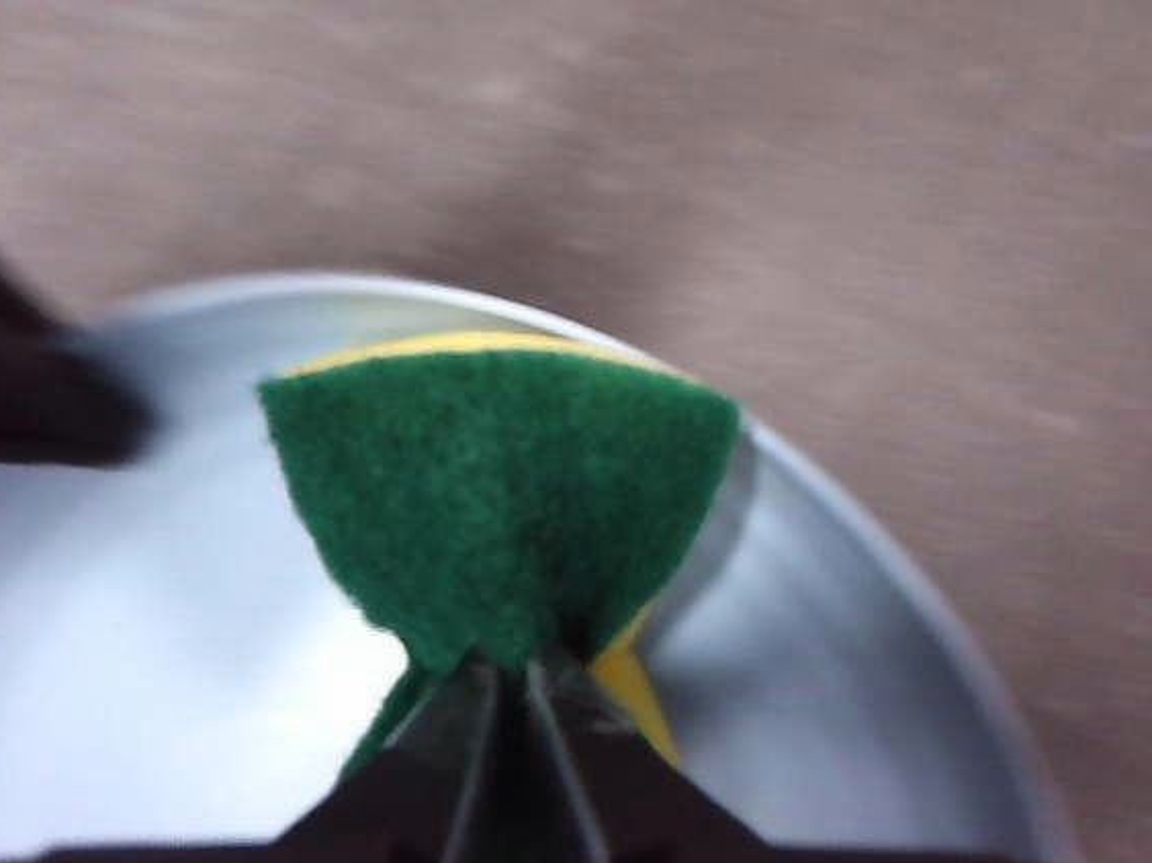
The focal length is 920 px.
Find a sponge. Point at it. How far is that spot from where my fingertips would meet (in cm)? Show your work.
Where the fingertips would meet: at (512, 665), depth ≈ 13.4 cm
Sponge: at (500, 489), depth ≈ 13.1 cm
Ahead = object depth − fingertip depth = 13.1 − 13.4 = -0.3 cm
Right of the fingertips ≈ -0.2 cm
Down from the fingertips ≈ -2.6 cm
Total distance = √(ahead² + right² + down²) = √((-0.3)² + (-0.2)² + (-2.6)²) = 2.6 cm
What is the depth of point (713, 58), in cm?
39.0
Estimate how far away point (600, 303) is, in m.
0.344
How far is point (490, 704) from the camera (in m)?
0.108
